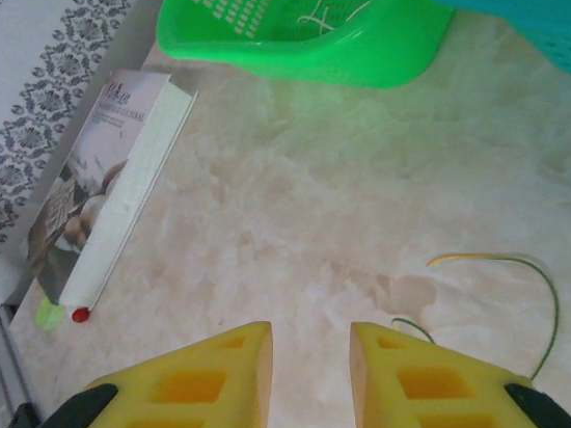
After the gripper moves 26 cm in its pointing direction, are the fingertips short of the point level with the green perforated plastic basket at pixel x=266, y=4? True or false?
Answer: true
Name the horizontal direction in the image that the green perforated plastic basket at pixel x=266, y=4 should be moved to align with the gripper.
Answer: right
